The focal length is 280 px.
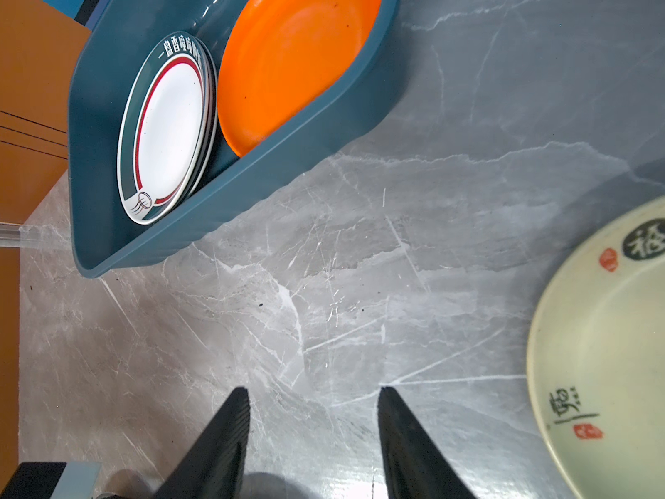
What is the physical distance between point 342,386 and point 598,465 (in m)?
0.126

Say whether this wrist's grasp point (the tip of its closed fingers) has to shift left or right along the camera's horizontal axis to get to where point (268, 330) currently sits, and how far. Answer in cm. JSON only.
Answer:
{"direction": "left", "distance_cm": 4.6}

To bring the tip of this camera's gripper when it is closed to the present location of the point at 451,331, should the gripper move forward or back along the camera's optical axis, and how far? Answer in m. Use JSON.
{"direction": "forward", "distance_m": 0.072}

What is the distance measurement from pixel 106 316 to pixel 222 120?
0.323m

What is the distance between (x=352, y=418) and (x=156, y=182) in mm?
286

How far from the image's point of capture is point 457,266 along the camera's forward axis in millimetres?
167

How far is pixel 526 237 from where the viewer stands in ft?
0.502

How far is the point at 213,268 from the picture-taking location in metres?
0.269

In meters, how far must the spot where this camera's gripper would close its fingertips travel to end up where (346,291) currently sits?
0.108

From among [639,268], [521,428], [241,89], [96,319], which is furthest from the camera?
[96,319]

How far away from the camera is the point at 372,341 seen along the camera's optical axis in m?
0.189

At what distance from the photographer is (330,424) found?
200 millimetres

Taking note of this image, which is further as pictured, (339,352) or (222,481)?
(339,352)

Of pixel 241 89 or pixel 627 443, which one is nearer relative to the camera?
pixel 627 443

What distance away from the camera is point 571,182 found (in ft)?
0.478

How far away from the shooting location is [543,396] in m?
0.134

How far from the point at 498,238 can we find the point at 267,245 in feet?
0.541

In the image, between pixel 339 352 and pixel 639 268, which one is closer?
pixel 639 268

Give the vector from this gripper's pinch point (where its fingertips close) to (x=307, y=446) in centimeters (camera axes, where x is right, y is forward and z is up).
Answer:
(-1.1, 11.2, -8.7)

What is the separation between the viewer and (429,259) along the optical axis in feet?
0.573

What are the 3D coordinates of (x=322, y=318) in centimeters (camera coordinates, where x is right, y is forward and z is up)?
(-0.8, 20.7, -4.7)

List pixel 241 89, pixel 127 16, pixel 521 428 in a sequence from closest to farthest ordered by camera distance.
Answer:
pixel 521 428, pixel 241 89, pixel 127 16

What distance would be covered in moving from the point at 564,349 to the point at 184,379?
30.6 centimetres

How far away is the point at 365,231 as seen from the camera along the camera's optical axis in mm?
195

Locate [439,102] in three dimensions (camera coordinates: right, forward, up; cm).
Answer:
(6.5, 17.6, 8.6)

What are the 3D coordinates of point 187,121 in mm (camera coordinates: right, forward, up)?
(-145, 265, 119)
